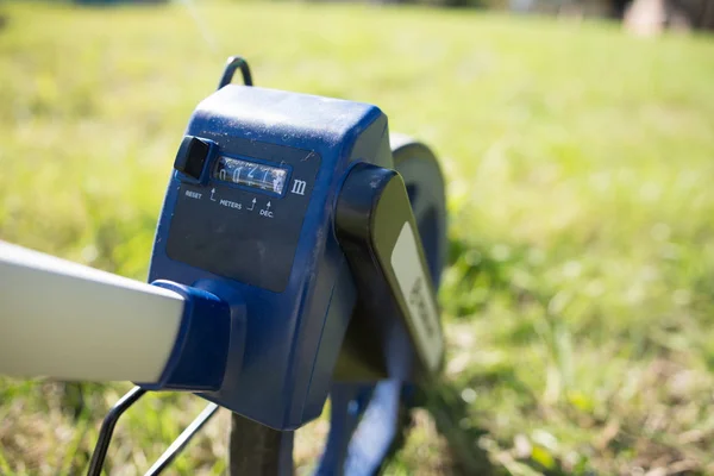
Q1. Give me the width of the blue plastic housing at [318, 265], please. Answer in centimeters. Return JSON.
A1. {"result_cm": 7.8}

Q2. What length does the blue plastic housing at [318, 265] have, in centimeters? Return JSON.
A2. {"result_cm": 13.5}

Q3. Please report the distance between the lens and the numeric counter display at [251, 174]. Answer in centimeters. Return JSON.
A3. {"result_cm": 36.4}

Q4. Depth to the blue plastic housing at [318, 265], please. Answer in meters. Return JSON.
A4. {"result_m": 0.350}

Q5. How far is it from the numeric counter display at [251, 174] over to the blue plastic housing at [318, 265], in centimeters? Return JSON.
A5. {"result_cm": 4.9}

